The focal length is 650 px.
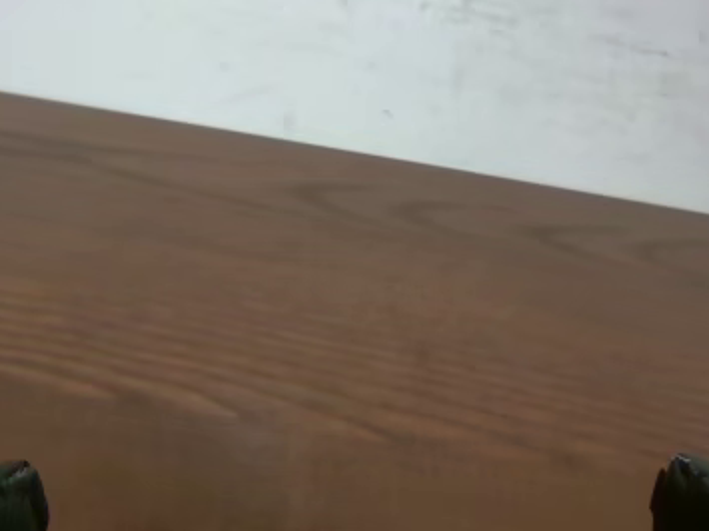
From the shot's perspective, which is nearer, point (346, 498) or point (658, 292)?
point (346, 498)

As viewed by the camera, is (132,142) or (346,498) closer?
(346,498)

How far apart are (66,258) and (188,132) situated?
0.719 ft

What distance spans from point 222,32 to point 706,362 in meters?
0.45

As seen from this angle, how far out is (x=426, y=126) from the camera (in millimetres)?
590

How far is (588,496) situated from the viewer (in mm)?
315

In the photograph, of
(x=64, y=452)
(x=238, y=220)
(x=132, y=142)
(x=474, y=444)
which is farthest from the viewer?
(x=132, y=142)

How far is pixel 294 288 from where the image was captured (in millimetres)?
413

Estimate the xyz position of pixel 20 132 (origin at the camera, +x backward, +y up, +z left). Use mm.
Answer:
(-527, 109, 273)

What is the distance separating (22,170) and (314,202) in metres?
0.22

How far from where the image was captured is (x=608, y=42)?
1.790 ft

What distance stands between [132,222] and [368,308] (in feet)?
0.57

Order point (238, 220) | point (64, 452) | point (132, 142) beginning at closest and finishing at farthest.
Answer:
point (64, 452), point (238, 220), point (132, 142)

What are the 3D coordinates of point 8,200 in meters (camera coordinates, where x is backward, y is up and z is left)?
(-0.443, 0.045, 0.237)

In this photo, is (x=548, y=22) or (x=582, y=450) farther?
(x=548, y=22)

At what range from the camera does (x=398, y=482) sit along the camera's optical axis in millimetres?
303

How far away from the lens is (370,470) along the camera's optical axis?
0.30m

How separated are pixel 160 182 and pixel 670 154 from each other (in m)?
0.45

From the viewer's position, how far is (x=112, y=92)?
0.58m

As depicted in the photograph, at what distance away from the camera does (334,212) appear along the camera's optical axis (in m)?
0.51

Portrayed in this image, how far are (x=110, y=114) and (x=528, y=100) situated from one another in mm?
376

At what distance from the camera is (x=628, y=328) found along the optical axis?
44.3 centimetres

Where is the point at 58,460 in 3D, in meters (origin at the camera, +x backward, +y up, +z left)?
(-0.280, -0.084, 0.128)
